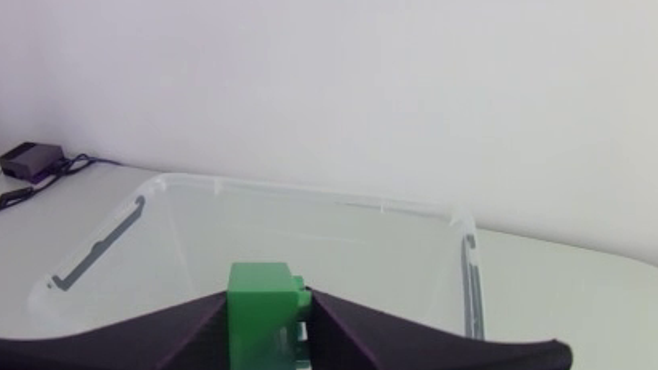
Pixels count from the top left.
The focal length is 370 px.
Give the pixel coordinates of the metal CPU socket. not found
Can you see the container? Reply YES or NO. YES
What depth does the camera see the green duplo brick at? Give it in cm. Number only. 8.9
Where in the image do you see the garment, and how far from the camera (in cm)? garment not found
